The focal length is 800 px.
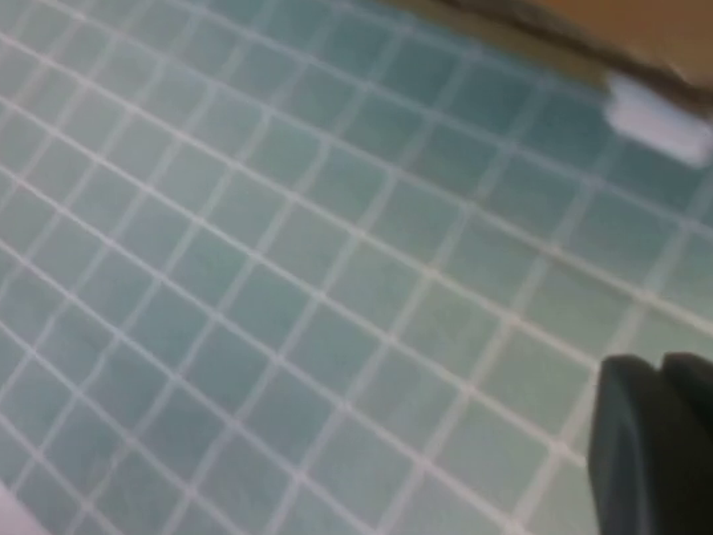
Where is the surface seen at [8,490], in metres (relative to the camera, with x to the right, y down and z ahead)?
(-0.197, 0.127, 0.457)

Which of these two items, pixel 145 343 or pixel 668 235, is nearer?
pixel 668 235

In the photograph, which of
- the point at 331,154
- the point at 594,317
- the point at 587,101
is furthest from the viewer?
the point at 331,154

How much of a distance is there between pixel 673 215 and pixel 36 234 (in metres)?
0.39

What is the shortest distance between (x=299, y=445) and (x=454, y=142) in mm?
183

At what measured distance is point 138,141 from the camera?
525 millimetres

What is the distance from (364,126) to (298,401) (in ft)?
0.54

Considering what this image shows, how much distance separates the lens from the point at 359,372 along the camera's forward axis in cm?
41.2

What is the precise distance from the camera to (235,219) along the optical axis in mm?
475

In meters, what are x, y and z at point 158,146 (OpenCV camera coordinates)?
(-0.128, -0.078, 0.518)

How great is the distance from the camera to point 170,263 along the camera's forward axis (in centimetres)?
47.9

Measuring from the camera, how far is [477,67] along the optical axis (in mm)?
456

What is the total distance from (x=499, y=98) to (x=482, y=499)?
21.4 cm

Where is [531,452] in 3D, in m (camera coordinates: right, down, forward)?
(0.080, 0.084, 0.368)

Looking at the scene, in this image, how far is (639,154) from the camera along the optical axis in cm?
40.4

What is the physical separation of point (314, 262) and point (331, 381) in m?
0.07

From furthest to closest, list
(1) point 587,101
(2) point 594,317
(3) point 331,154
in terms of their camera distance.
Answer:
1. (3) point 331,154
2. (1) point 587,101
3. (2) point 594,317

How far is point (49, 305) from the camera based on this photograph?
1.633 feet

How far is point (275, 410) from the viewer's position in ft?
1.38

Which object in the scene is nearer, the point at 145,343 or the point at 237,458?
the point at 237,458

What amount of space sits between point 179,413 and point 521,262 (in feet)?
0.66

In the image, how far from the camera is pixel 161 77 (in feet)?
1.77

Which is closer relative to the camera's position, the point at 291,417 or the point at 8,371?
the point at 291,417
